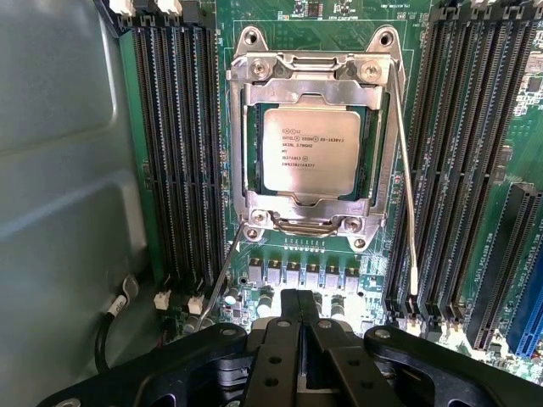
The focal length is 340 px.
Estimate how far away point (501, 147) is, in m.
0.143
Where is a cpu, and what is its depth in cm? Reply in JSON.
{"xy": [310, 150], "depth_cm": 15.2}
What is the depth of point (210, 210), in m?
0.179
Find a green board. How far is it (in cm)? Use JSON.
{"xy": [254, 18], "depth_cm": 14.2}
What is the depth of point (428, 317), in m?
0.172
